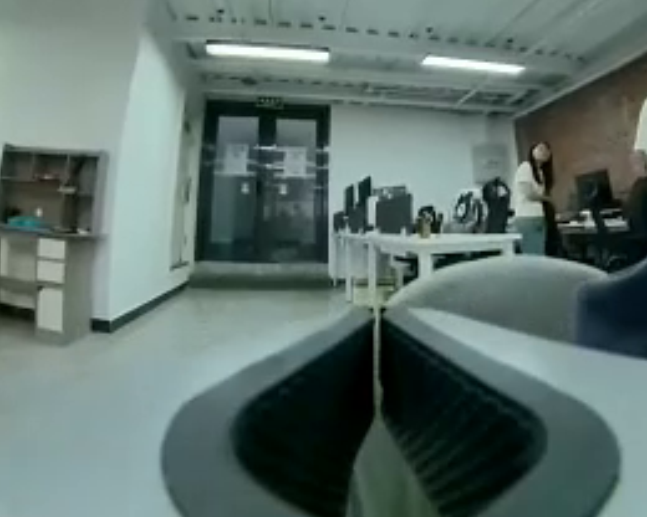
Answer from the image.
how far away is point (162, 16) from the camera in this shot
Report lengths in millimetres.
2928 millimetres
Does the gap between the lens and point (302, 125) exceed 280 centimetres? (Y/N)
Y
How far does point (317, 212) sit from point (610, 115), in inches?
155.9 inches
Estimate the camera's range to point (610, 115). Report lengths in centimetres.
341.4 centimetres
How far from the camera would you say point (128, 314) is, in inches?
120.6 inches
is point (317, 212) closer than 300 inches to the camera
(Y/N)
Y
